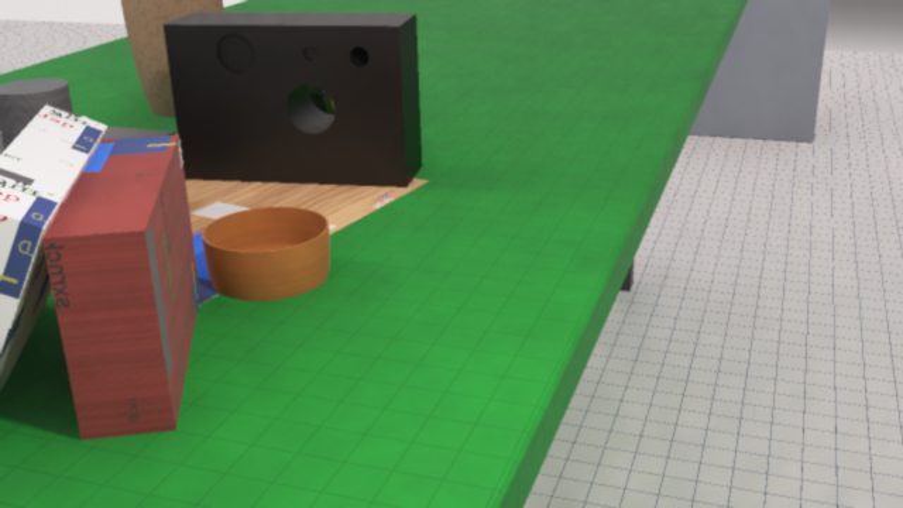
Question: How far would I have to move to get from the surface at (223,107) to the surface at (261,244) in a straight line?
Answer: 15.8 cm.

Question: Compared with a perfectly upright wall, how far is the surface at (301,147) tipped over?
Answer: 0°.

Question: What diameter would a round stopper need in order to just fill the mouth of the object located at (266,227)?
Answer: 6.8 cm.

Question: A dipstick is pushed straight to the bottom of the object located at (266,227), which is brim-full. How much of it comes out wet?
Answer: 2.3 cm.

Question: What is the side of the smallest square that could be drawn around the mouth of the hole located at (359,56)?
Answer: 1.4 cm.

